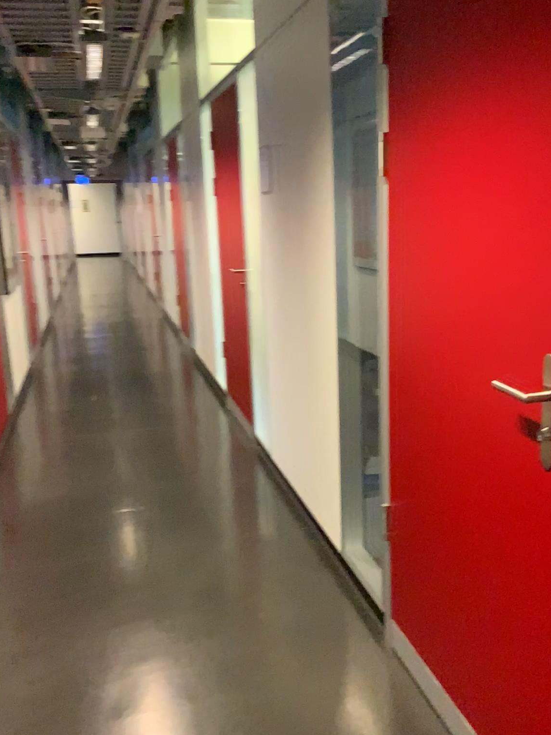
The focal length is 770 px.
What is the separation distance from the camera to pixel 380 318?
2.65 meters

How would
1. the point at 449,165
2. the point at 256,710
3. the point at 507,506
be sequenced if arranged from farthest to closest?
1. the point at 256,710
2. the point at 449,165
3. the point at 507,506

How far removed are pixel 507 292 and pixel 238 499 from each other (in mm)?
2457

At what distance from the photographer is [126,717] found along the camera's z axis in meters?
2.23

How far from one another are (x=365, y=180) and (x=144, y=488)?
213 cm

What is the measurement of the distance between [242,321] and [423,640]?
264 cm

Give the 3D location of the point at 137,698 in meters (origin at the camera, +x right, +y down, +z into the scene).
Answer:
(-0.41, 0.99, 2.31)

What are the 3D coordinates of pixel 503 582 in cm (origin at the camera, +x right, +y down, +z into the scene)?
(51, 48, 171)

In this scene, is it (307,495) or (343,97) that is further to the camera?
(307,495)

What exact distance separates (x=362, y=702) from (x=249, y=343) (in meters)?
2.43

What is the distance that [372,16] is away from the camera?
97.6 inches

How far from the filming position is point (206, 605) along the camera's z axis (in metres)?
2.84

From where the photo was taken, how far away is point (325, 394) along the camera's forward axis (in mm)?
3020

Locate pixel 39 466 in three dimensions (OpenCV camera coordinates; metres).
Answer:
(-1.32, 0.56, 4.34)

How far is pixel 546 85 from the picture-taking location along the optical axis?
1.41 m

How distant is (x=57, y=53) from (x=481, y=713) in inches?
150

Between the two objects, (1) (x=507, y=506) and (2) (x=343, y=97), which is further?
(2) (x=343, y=97)

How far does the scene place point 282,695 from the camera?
2305 millimetres

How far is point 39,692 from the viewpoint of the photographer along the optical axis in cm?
237

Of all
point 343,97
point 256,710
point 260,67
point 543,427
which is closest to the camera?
point 543,427

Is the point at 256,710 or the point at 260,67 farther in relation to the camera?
the point at 260,67

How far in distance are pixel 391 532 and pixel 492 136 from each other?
130 centimetres

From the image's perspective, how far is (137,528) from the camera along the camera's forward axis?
11.6ft
